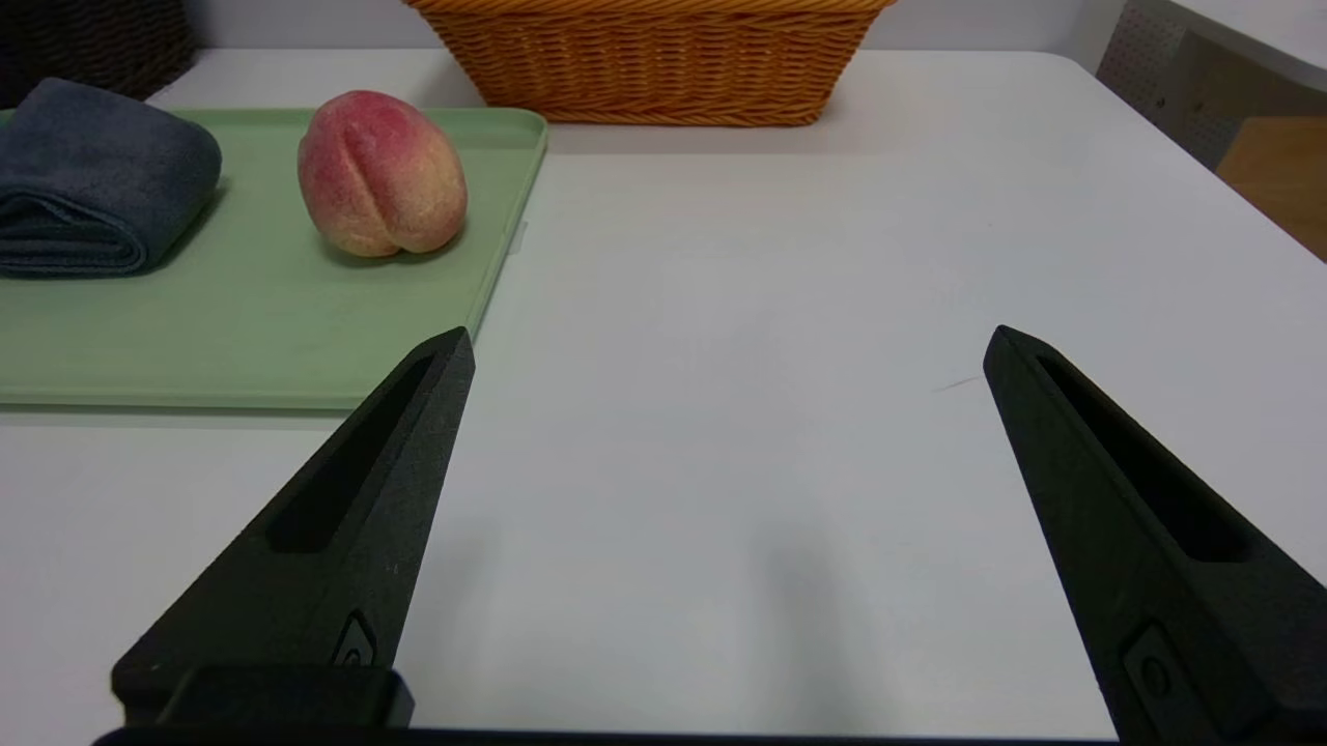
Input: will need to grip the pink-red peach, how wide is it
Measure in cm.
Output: Looks like 7.0 cm.
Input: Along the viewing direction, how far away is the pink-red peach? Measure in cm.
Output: It's about 28.7 cm away.
